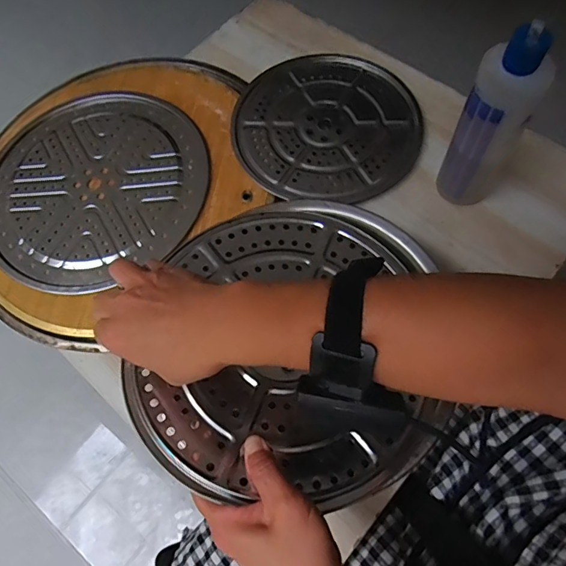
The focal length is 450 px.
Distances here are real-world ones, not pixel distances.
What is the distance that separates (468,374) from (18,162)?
63.9 centimetres

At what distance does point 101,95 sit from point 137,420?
1.678 ft

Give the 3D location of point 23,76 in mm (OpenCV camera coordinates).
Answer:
(-1027, -818, 1776)

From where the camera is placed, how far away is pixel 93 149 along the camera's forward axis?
2.036ft

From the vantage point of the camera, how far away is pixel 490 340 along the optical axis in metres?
0.22

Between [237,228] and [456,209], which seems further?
[456,209]

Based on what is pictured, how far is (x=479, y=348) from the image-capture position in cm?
22.3

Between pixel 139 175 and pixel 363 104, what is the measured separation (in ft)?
1.05

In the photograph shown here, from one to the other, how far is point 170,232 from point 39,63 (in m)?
1.68

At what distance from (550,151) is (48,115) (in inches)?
27.04

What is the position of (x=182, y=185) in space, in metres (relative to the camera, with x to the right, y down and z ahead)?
(-0.131, -0.126, 0.584)

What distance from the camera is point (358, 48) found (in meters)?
0.67

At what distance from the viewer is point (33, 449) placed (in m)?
1.05

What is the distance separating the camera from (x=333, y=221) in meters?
0.44

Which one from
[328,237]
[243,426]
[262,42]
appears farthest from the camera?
[262,42]

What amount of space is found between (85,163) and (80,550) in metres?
0.80

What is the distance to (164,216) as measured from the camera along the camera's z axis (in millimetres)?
572

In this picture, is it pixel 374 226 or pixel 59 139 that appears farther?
pixel 59 139

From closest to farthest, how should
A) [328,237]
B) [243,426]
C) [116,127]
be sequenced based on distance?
1. [243,426]
2. [328,237]
3. [116,127]

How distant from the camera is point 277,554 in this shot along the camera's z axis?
28.8 centimetres

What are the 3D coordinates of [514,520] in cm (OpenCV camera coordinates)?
(20.5, 21.0, 39.9)

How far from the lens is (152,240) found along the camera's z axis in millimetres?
562
